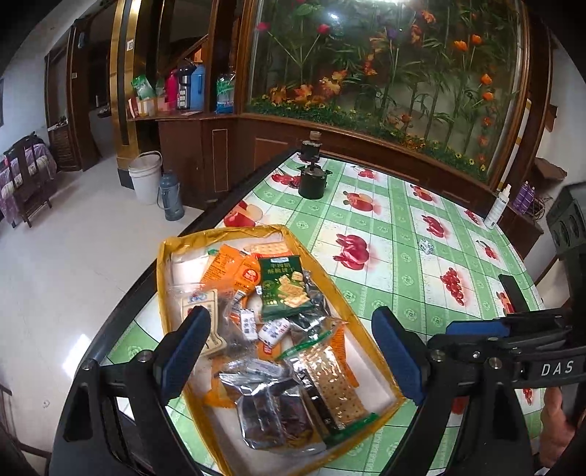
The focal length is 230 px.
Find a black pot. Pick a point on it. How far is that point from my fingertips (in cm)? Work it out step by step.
Where the fingertips would meet: pixel (290, 304), depth ≈ 13.1 cm
Black pot: pixel (312, 184), depth ≈ 46.2 cm
Forward = object depth - fingertip depth = 46.2 - 13.1 = 33.1 cm
Right of the fingertips ≈ 4.4 cm
Down from the fingertips ≈ -16.5 cm
Straight-line distance = √(forward² + right² + down²) = √(33.1² + 4.4² + (-16.5)²) = 37.2 cm
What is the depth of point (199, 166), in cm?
140.6
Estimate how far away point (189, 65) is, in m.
1.155
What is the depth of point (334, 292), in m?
0.261
